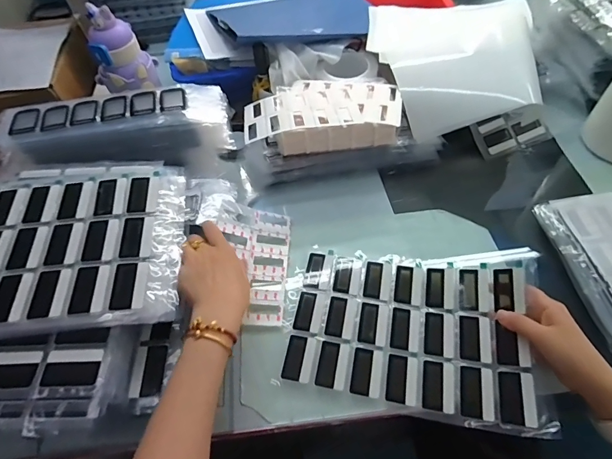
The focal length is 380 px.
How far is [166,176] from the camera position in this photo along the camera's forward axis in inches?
19.31

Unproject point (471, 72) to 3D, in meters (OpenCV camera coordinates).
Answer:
(0.257, -0.244, 0.587)

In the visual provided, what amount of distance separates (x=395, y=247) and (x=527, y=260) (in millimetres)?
171

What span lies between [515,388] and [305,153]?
0.42 m

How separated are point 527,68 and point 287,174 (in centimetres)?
41.0

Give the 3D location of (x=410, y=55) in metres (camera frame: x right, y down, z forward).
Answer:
(0.167, -0.277, 0.604)

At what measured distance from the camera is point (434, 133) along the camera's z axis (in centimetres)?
60.2

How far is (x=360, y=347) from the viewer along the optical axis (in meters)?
0.47

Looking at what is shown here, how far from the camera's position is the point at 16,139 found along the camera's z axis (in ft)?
1.69

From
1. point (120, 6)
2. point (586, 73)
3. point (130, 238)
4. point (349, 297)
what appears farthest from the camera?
point (120, 6)

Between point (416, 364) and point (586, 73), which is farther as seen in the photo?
point (586, 73)

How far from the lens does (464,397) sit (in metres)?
0.43

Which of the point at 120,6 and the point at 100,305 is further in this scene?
the point at 120,6

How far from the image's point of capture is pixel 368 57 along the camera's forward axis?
2.163ft

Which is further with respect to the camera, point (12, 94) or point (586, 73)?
point (12, 94)

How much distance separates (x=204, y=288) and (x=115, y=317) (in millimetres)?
92

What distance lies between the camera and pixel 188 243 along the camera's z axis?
0.46 meters

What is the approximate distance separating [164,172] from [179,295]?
6.70 inches

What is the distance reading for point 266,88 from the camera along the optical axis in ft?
2.13

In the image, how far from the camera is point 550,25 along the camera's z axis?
0.75 meters

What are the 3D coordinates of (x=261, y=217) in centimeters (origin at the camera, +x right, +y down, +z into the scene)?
(-6.7, -1.8, 57.0)

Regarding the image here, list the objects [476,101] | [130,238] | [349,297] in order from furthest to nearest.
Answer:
[476,101]
[349,297]
[130,238]

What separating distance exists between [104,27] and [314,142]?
1.210 ft
